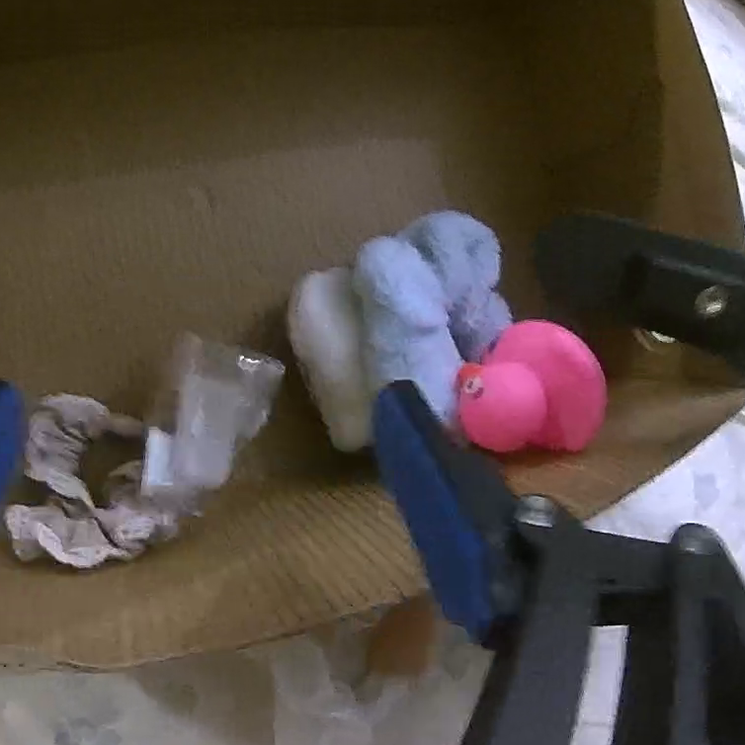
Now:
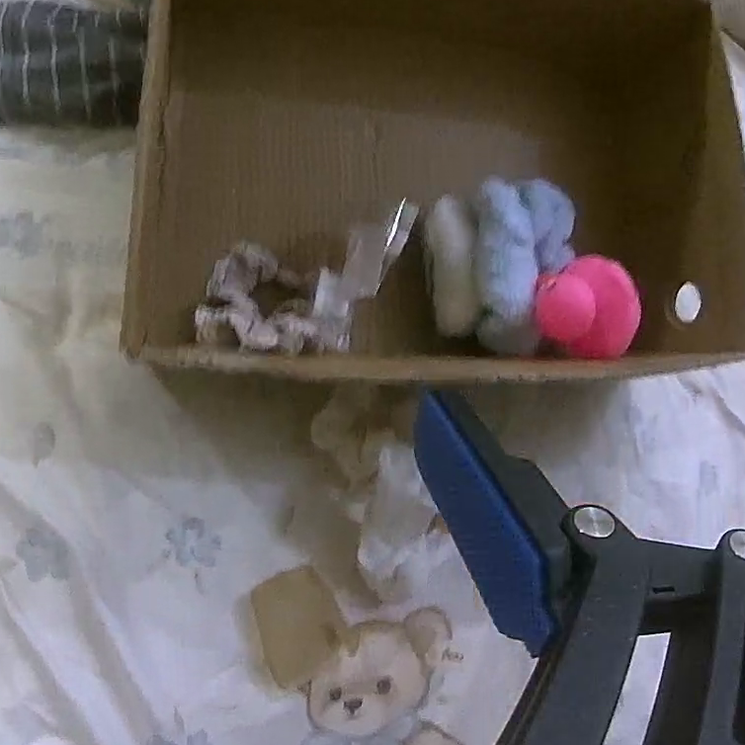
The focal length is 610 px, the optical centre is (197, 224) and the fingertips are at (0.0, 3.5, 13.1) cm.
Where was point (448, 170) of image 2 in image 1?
[315, 220]
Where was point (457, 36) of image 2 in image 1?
[301, 28]
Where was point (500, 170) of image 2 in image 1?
[385, 209]
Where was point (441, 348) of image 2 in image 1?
[342, 464]
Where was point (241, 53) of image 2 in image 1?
[7, 132]
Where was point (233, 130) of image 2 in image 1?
[13, 242]
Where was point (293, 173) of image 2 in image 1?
[103, 283]
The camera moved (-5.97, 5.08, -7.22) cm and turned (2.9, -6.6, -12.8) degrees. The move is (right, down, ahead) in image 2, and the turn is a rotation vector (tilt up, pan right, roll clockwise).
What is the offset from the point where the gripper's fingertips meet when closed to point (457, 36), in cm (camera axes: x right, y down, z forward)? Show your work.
In image 1: (301, 28)
Lens distortion: too large to triangulate
Depth by eye ≈ 30.8 cm
Right of the camera ≈ 14.6 cm
Down from the camera ≈ -10.6 cm
Offset = (right, down, depth) - fingertips = (14.6, -10.6, 30.8) - (0.0, 3.5, 13.1) = (14.6, -14.1, 17.7) cm
Would the fingertips close on that exact spot? no
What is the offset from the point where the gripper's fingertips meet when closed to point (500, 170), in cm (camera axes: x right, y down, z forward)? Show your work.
In image 1: (385, 209)
Lens distortion: noticeable, but triangulation still works here
Corrected for the turn = (385, 209) rotated by (-2.9, 6.6, 12.8) degrees = (460, 292)
Disparity in y = 292 - 170 = 122 px
Pixels from centre = 292 - 224 = 68 px
Depth = (focal length × move down - pixels from centre × move ahead) / disparity = (610 × 5.08 - 68 × (-7.22)) / 122 = (3098.8 - (-490.96)) / 122 = 3589.76 / 122 = 29.4 cm
Right of the camera ≈ 16.0 cm
Down from the camera ≈ -2.9 cm
Offset = (right, down, depth) - fingertips = (16.0, -2.9, 29.4) - (0.0, 3.5, 13.1) = (16.0, -6.4, 16.3) cm
Would the fingertips close on that exact spot? no
